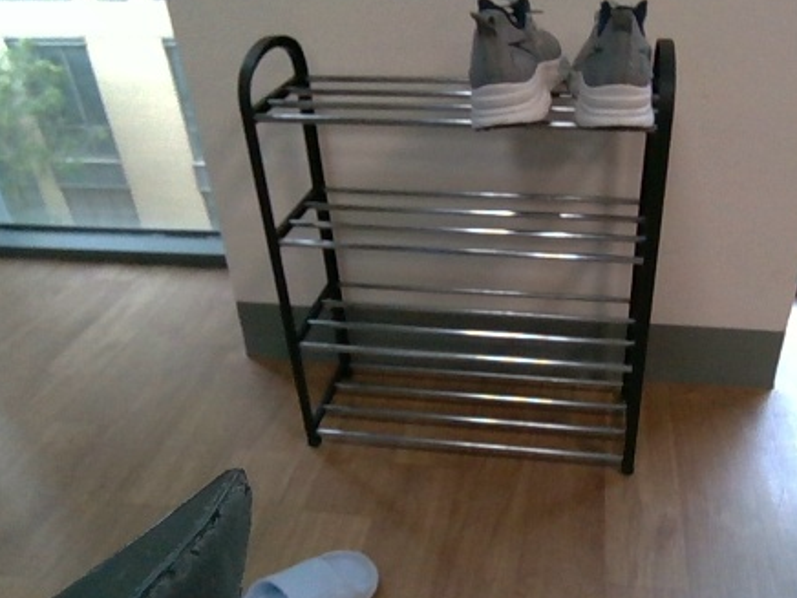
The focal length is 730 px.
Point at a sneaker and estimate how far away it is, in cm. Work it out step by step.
Position in the image: (613, 63)
Edges: (608, 2), (612, 125)
Size in pixels = √((612 - 608)² + (125 - 2)²) = 123 px
True size ≈ 11.7 cm
Depth = focal length · true size / size in pixels = 730 · 11.7 / 123 = 69.4 cm
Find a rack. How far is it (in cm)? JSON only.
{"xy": [490, 388], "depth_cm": 116.3}
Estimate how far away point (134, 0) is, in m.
1.34
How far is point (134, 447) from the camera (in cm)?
114.3
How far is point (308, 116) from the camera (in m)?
0.92
